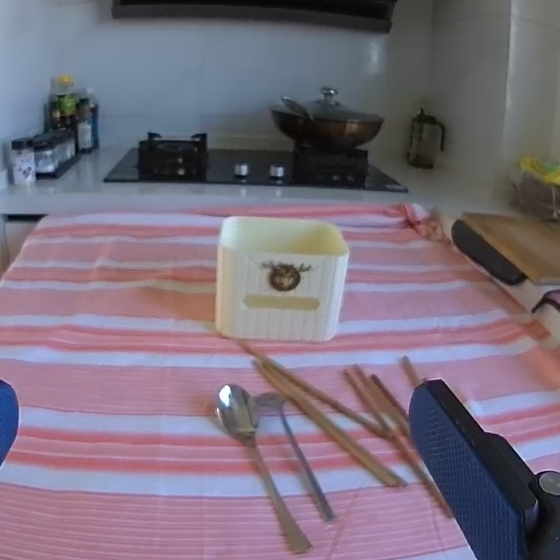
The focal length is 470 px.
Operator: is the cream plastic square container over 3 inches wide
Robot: yes
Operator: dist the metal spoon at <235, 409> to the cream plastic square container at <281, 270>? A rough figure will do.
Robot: 7 inches
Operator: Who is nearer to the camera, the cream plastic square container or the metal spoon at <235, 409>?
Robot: the metal spoon
